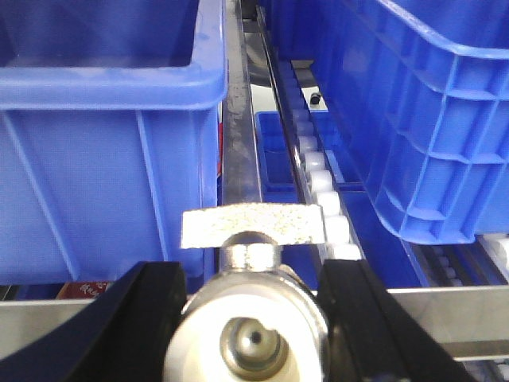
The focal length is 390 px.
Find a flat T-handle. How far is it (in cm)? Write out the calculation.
Position in the image: (253, 225)
Opposite edges: (181, 227), (322, 221)
Apparent span = √((322 − 181)² + (227 − 221)²) = 141 px
Real span ≈ 3.8 cm
Depth = focal length × real span ÷ apparent span = 390 × 3.8 ÷ 141 = 10.5 cm
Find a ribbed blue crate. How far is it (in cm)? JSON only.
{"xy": [429, 119], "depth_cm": 28.0}
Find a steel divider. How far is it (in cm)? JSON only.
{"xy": [239, 143], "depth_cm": 40.5}
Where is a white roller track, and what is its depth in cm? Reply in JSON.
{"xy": [318, 179], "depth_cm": 40.7}
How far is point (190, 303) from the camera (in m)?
0.09
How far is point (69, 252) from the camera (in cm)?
26.8
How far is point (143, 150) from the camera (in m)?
0.22
